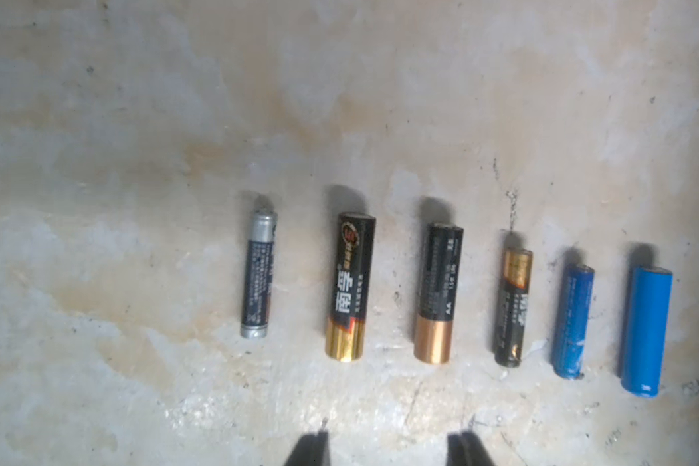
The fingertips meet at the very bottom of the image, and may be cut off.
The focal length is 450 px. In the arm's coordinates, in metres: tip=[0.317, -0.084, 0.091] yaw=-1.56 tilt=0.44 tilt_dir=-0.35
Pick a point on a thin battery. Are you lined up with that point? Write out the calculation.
Thin battery: pixel (258, 281)
Going straight down, the gripper lands at: (368, 329)
Gap right in the picture ≈ -0.039 m
Gap up in the picture ≈ 0.020 m
Picture right, in the arm's axes = (cos(yaw), sin(yaw)) = (cos(-1.56), sin(-1.56)) = (0.011, -1.000)
Picture up, in the arm's axes = (-sin(yaw), cos(yaw)) = (1.000, 0.011)
Move = gap right × picture right + gap up × picture up = -0.039 × (0.011, -1.000) + 0.020 × (1.000, 0.011) = (0.020, 0.039) m
Goal = tip + move = (0.317, -0.084) + (0.020, 0.039) = (0.337, -0.045) m
Length of the move = √(0.020² + 0.039²) = 0.044 m
Lined up (within 0.02 m)? 0.044 ≥ 0.02, so no
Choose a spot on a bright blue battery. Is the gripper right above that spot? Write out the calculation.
Bright blue battery: pixel (652, 281)
Going straight down, the gripper lands at: (368, 329)
Gap right in the picture ≈ 0.111 m
Gap up in the picture ≈ 0.015 m
Picture right, in the arm's axes = (cos(yaw), sin(yaw)) = (cos(-1.56), sin(-1.56)) = (0.011, -1.000)
Picture up, in the arm's axes = (-sin(yaw), cos(yaw)) = (1.000, 0.011)
Move = gap right × picture right + gap up × picture up = 0.111 × (0.011, -1.000) + 0.015 × (1.000, 0.011) = (0.016, -0.111) m
Goal = tip + move = (0.317, -0.084) + (0.016, -0.111) = (0.333, -0.195) m
Length of the move = √(0.016² + (-0.111)²) = 0.112 m
Lined up (within 0.02 m)? 0.112 ≥ 0.02, so no
